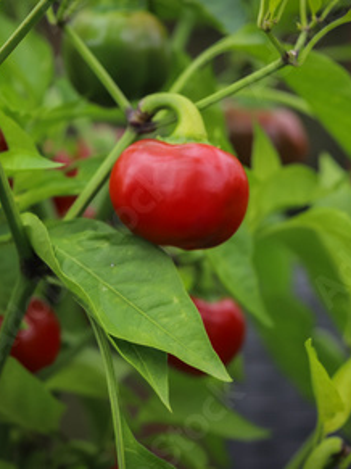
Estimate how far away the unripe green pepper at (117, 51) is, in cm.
63.3
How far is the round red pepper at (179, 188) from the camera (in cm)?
54.4
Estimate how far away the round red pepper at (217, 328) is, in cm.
64.4
